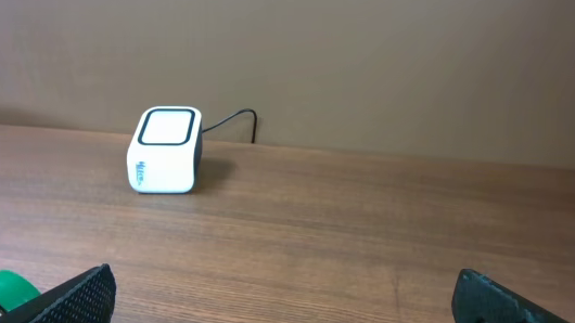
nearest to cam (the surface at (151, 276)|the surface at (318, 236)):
the surface at (151, 276)
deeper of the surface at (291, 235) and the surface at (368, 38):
the surface at (368, 38)
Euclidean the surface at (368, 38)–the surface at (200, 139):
30.0 cm
